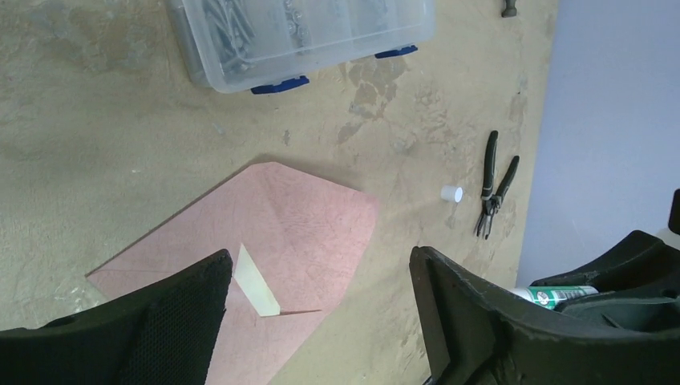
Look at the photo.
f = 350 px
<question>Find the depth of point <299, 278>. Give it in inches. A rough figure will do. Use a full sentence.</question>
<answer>The z-distance from the camera to point <299, 278> is 11 inches.</answer>
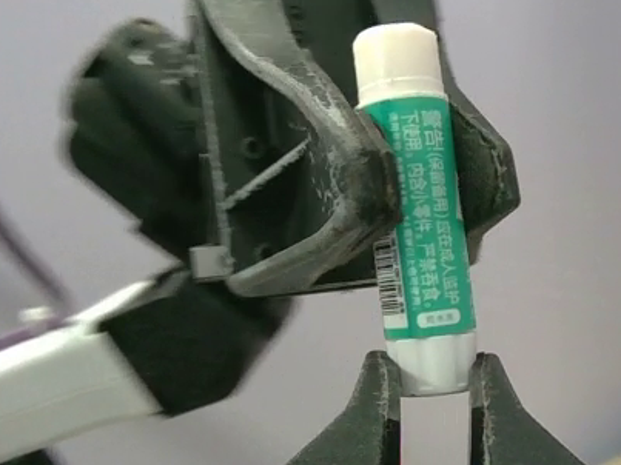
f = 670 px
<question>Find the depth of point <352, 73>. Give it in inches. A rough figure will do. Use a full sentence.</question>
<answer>The z-distance from the camera to point <352, 73> is 8 inches.</answer>
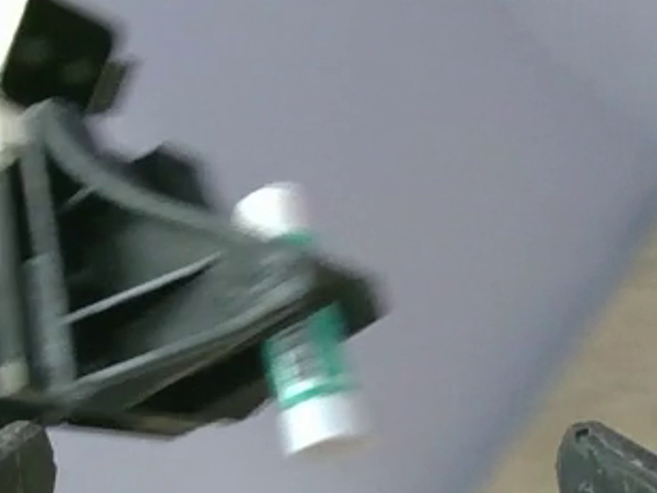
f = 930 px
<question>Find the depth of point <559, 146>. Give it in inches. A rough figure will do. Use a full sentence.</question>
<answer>The z-distance from the camera to point <559, 146> is 34 inches.</answer>
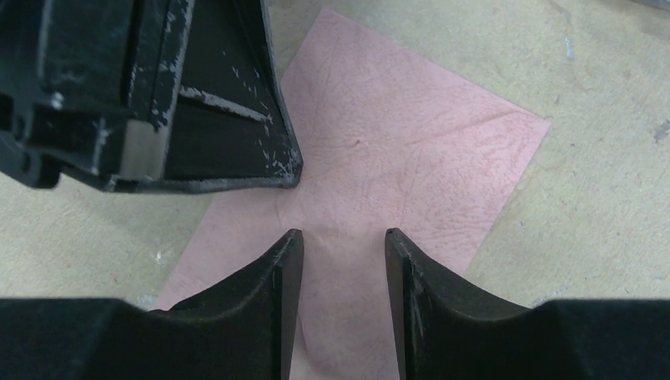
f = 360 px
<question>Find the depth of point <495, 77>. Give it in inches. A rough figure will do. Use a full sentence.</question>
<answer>The z-distance from the camera to point <495, 77> is 6 inches.</answer>
